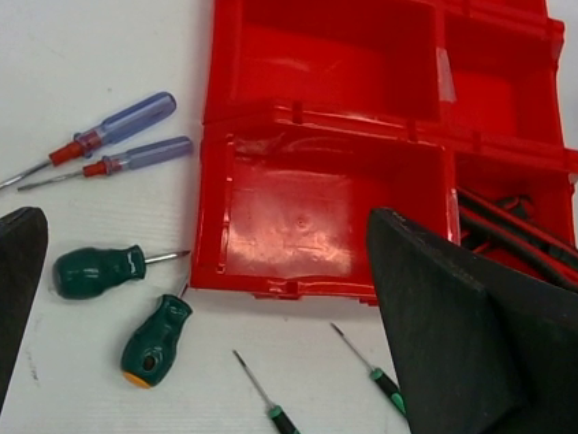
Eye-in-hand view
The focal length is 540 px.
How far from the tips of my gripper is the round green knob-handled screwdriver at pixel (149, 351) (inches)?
~8.6 inches
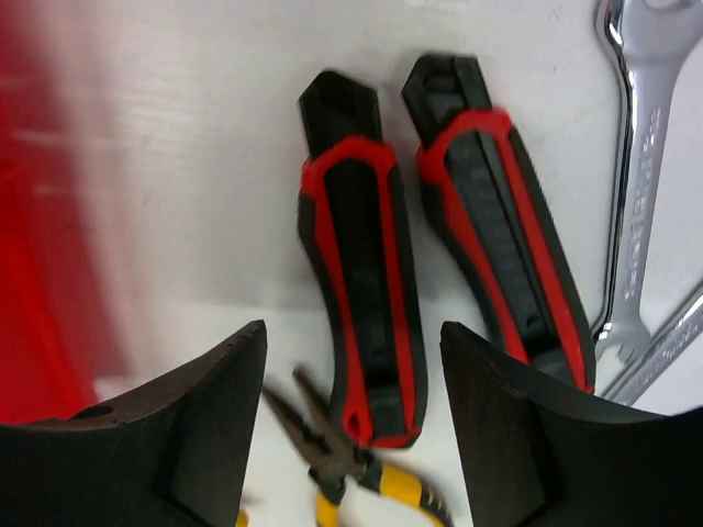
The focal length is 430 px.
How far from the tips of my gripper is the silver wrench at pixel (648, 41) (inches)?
~4.7 inches
